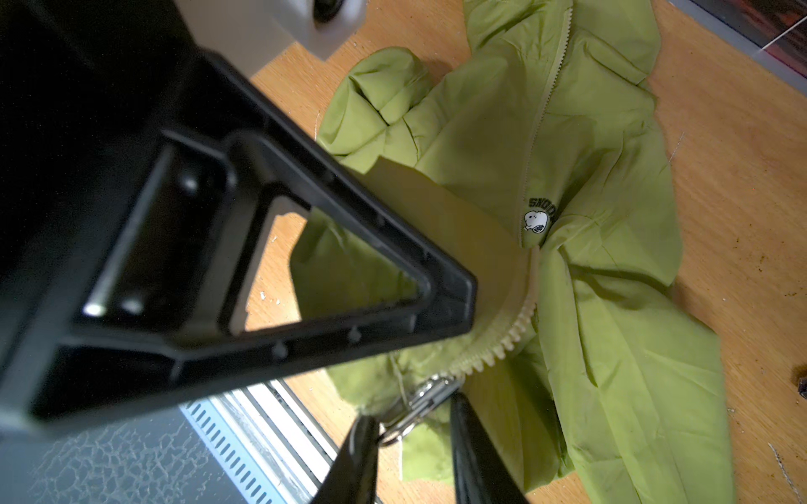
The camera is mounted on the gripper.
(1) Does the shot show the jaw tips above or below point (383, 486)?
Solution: above
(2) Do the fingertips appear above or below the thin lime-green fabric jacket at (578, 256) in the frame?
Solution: below
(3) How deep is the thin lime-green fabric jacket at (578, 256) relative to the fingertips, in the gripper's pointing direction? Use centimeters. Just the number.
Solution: 22.8
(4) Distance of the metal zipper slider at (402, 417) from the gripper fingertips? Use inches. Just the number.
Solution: 0.5
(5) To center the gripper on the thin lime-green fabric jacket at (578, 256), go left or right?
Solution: right
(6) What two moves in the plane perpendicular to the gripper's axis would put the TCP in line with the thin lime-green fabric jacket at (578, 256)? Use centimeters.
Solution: 19.9 right, 6.8 down
